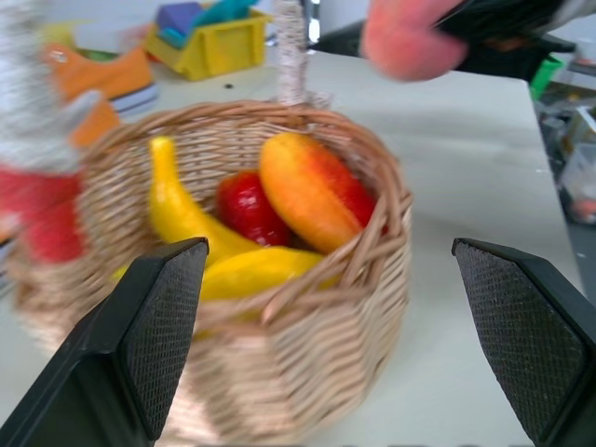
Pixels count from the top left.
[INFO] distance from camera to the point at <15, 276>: 144 millimeters
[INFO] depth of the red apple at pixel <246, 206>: 260 millimeters
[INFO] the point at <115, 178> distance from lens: 234 millimeters
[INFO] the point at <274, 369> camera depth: 142 millimeters
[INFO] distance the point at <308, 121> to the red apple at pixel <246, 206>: 73 millimeters
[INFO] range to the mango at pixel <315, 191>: 216 millimeters
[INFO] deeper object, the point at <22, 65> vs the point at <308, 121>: the point at <308, 121>
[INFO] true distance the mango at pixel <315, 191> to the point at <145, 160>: 123 millimeters
